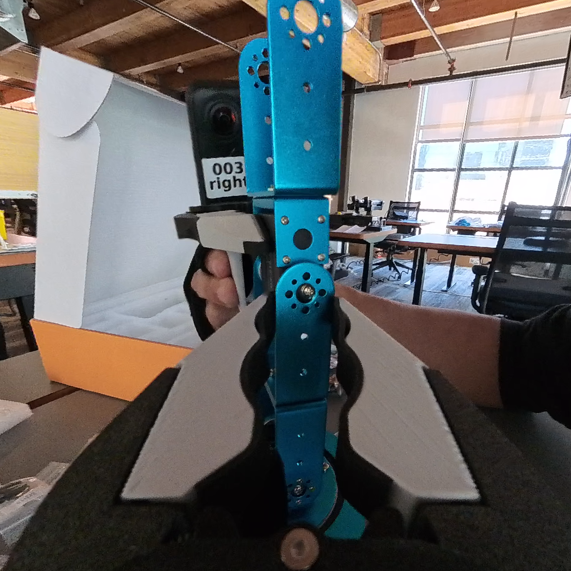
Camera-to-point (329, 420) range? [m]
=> ~0.356 m.
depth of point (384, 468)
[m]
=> ~0.062 m.
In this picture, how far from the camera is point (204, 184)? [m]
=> ~0.284 m.
